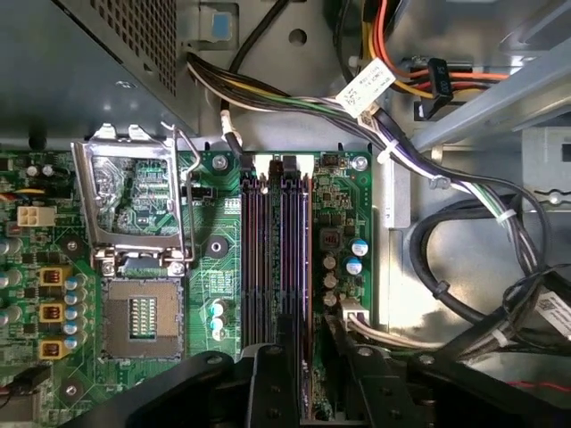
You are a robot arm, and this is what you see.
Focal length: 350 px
Determine whether the open processor socket is wider than 3 cm. Yes or no?
Yes.
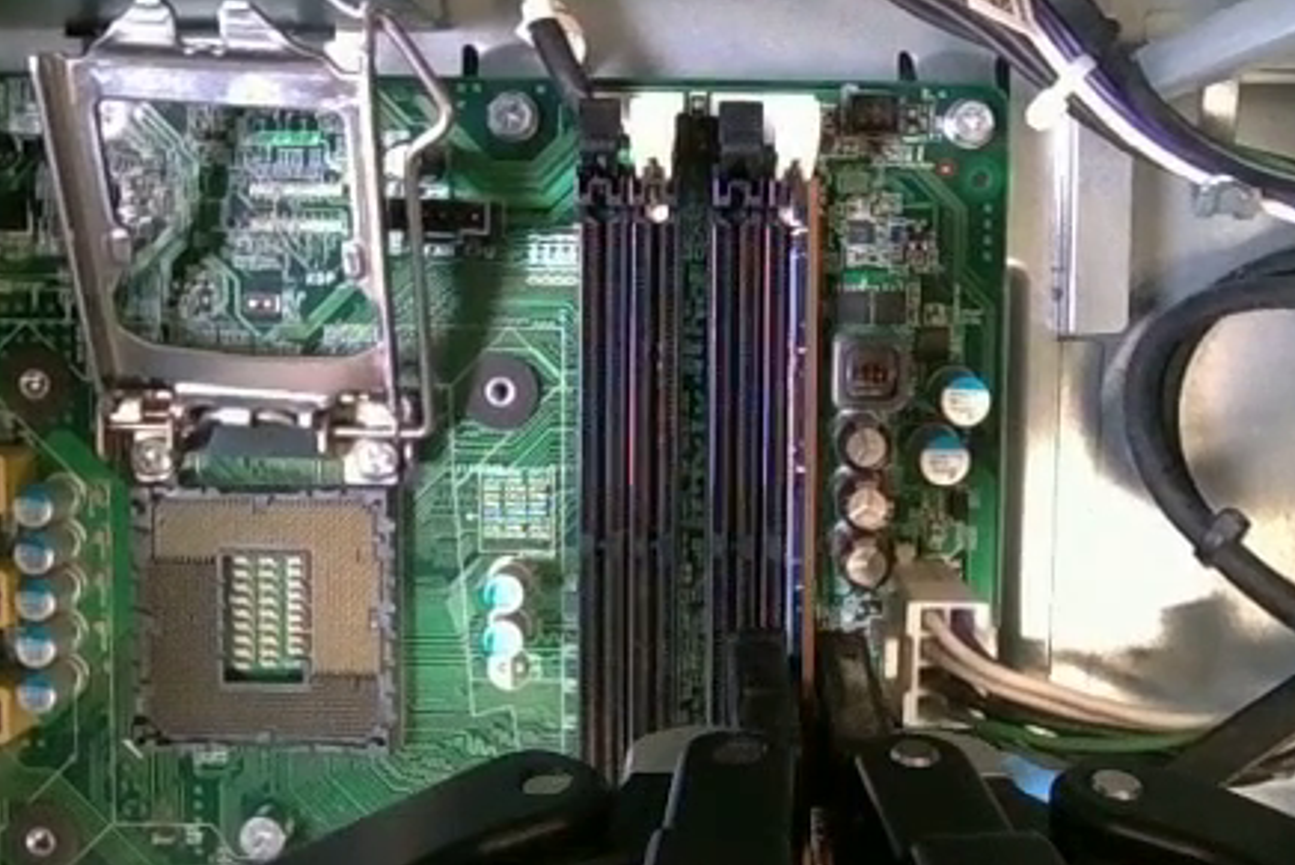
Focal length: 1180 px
Determine whether the empty processor socket is wider than 10 cm. Yes or no?
No.
